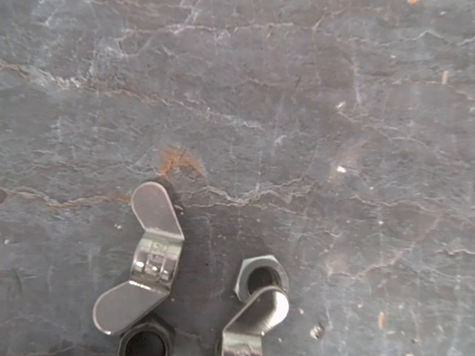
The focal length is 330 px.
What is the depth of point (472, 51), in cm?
16.5
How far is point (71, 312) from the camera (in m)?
0.131
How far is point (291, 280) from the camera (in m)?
0.144
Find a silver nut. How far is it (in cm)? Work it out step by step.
Location: (263, 272)
Opposite edges: (235, 283), (284, 271)
Apparent size = √((284 - 235)² + (283 - 271)²) = 50 px
Actual size ≈ 2.1 cm
Depth = focal length · actual size / apparent size = 330 · 2.1 / 50 = 13.9 cm
